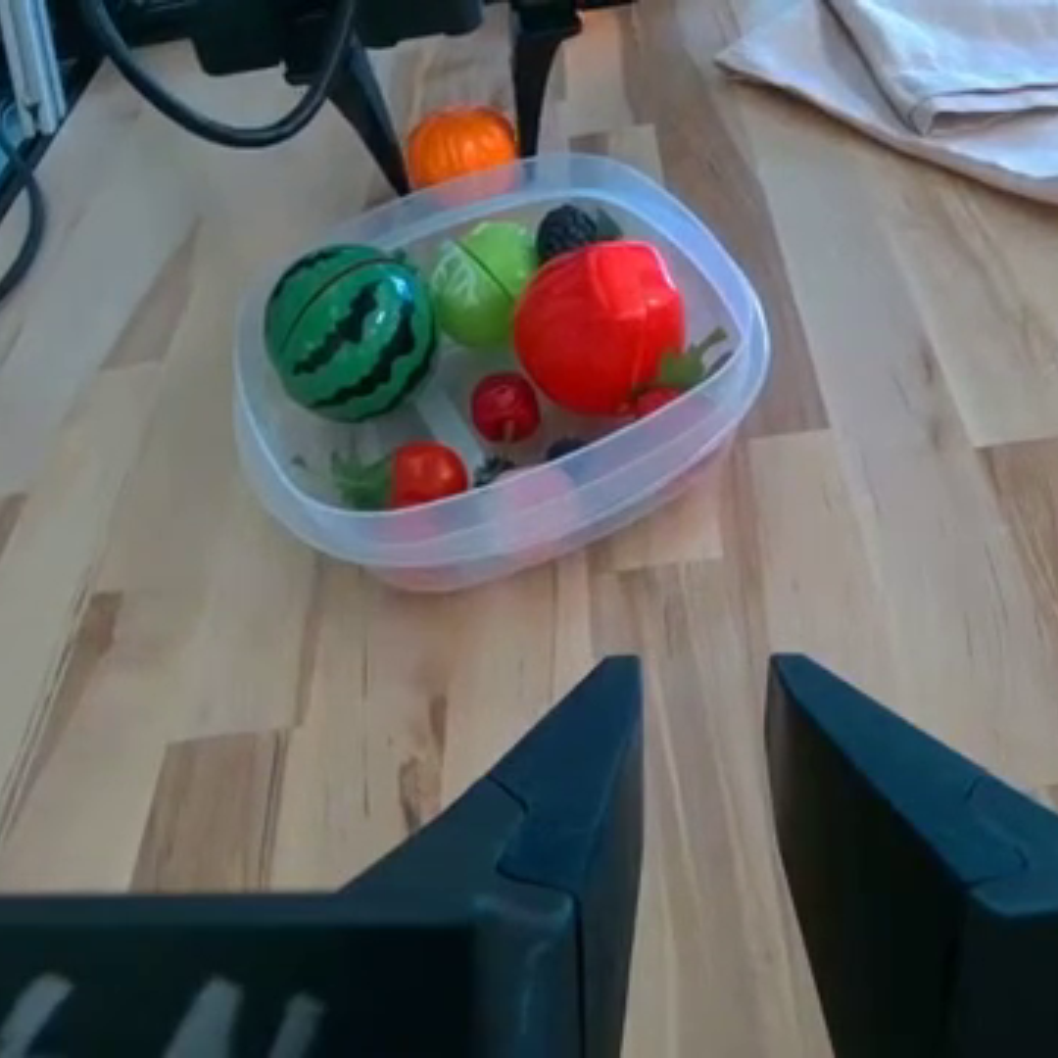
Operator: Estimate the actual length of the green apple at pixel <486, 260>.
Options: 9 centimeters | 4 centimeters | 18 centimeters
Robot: 4 centimeters
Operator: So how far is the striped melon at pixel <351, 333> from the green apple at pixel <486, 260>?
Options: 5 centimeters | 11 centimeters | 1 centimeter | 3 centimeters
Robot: 5 centimeters
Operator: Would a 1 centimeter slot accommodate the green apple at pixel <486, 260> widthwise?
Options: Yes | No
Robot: No
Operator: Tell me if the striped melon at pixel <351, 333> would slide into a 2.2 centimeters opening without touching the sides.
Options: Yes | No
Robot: No
